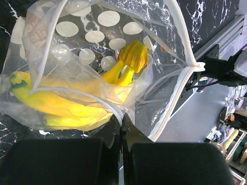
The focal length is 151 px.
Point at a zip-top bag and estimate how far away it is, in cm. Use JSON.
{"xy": [96, 34], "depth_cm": 24.9}
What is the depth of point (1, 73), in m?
0.20
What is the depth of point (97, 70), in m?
0.27
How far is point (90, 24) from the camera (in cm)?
23.8
